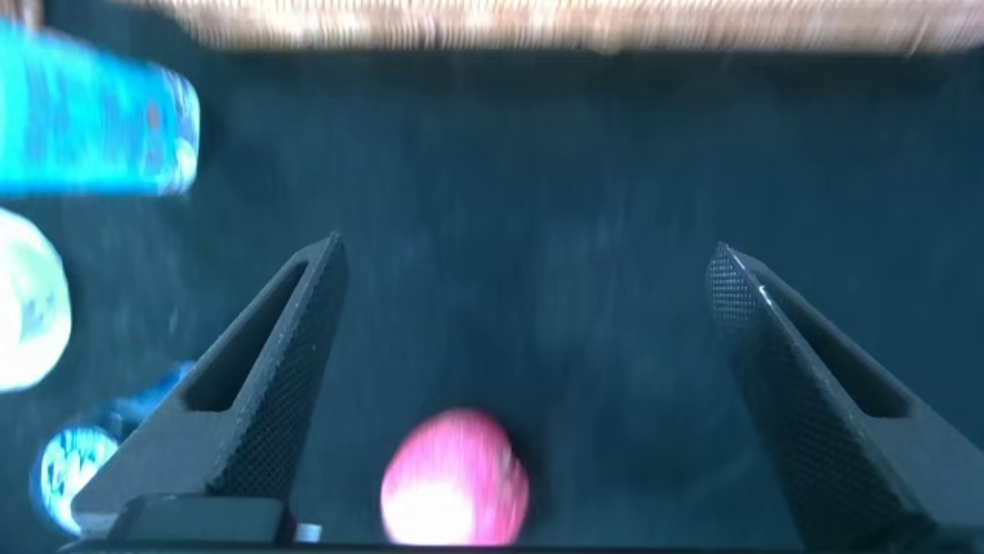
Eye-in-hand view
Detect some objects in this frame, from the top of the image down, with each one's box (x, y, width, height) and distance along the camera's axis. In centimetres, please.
blue cylindrical object: [0, 20, 200, 175], 18.2 cm
blue bottle: [29, 363, 165, 173], 21.0 cm
pink ball: [381, 409, 148, 137], 22.5 cm

